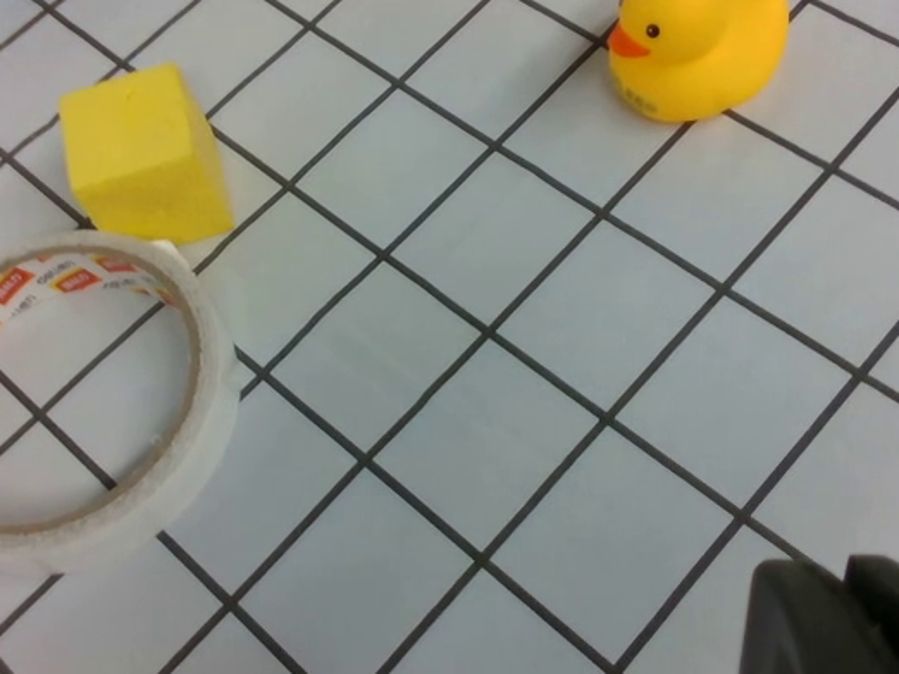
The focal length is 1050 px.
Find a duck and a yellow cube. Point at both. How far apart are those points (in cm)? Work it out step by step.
Duck: at (700, 30), depth ≈ 26.9 cm
Yellow cube: at (143, 152), depth ≈ 27.3 cm
Offset in the image plane ≈ 14.6 cm
Depth offset = 27.3 - 26.9 = 0.4 cm
Total distance = √(offset in the image plane² + depth offset²) = √(14.6² + 0.4²) = 14.6 cm
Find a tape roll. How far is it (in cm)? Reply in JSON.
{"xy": [49, 409], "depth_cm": 28.1}
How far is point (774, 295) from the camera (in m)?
0.27
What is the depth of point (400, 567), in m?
0.25
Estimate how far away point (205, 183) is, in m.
0.28
